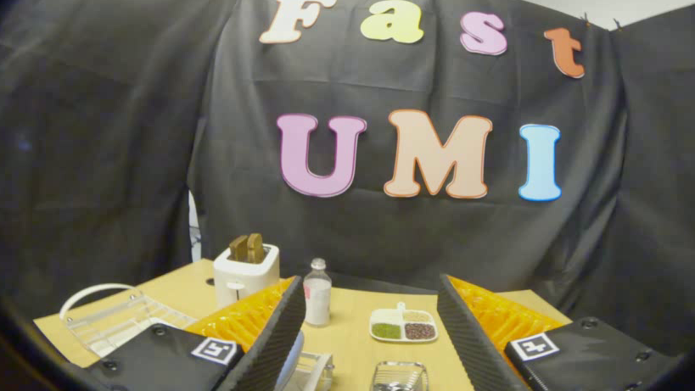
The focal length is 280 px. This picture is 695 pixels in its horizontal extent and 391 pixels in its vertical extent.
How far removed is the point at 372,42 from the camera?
0.852m

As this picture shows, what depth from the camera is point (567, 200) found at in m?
0.724

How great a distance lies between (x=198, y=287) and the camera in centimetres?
68.6

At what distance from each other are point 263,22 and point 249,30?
79 mm

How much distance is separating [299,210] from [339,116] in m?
0.385

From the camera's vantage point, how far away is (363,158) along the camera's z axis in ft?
2.885

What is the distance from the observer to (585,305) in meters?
0.685

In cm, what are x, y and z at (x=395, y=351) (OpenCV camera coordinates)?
(8.7, 37.8, 48.8)

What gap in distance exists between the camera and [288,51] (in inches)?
36.12

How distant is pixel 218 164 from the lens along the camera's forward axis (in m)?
0.964

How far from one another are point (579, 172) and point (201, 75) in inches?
59.18

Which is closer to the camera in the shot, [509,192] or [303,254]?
[509,192]

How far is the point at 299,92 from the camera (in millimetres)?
916

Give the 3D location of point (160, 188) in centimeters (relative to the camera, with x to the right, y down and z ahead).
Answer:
(-68.2, -1.0, 84.5)

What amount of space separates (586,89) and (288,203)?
1.241m

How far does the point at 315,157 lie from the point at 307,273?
0.465 meters

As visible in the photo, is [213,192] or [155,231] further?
[213,192]

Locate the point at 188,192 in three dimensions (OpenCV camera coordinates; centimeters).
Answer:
(-64.4, -0.1, 99.6)

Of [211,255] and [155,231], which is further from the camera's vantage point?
[211,255]

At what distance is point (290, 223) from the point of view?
3.097ft

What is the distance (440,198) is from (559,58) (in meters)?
0.812
